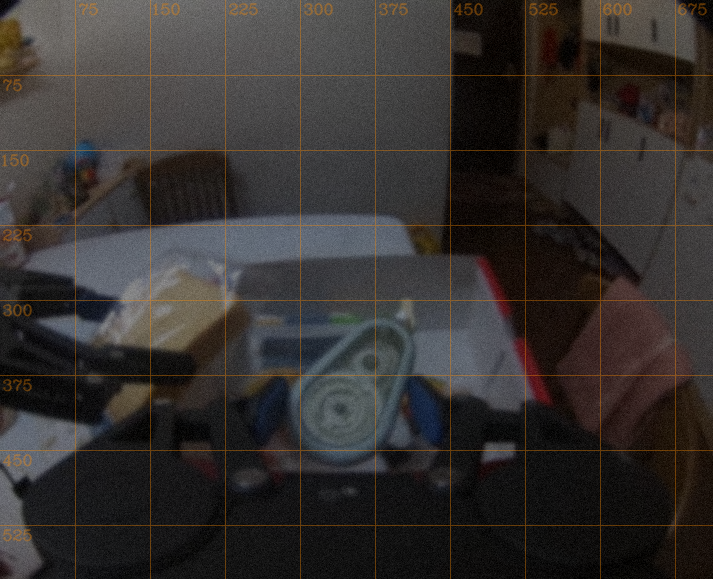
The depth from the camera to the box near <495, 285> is 11.2 inches.
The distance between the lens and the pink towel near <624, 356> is 13.5 inches.
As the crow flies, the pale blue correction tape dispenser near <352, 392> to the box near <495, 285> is 8.1 inches.
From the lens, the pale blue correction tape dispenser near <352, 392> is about 5.4 inches away.
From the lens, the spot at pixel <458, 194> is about 94.5 inches away.
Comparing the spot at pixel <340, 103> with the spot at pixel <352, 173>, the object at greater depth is the spot at pixel <352, 173>.
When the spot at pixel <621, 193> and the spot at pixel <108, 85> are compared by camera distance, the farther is the spot at pixel <621, 193>.
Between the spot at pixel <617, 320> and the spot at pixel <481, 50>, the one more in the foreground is the spot at pixel <617, 320>.
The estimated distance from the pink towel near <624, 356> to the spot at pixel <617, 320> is 2.2 inches.
